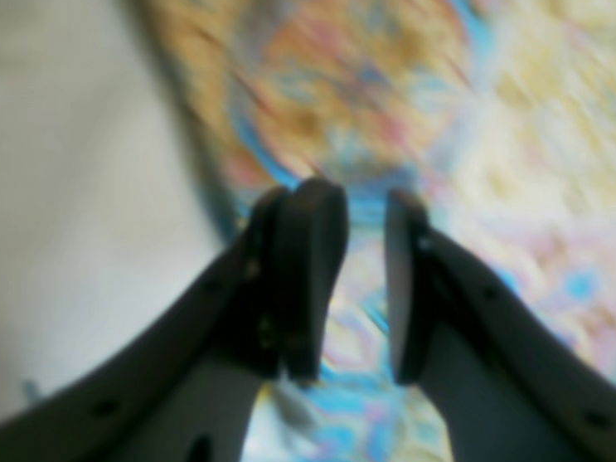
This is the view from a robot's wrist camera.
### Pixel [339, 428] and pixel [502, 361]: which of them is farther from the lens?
Pixel [339, 428]

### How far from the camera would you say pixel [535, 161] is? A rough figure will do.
About 0.16 meters

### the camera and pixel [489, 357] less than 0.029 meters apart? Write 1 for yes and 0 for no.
0

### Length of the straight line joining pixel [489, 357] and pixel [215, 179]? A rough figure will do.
About 0.13 meters

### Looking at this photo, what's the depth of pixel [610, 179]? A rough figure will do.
About 0.16 meters

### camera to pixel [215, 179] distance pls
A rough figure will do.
About 0.17 meters

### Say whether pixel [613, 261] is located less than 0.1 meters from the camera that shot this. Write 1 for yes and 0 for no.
0

